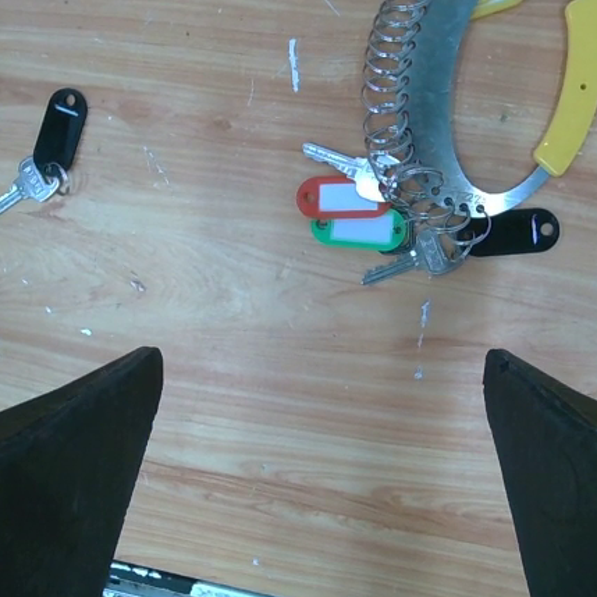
Which side of the gripper, from the camera's view, would a correct description put the black tag at (54, 132) on, right or left?
left

Splitting the image with a vertical line between the keys at (376, 220) and the black tag at (54, 132), is the keys at (376, 220) in the right or left part?
right

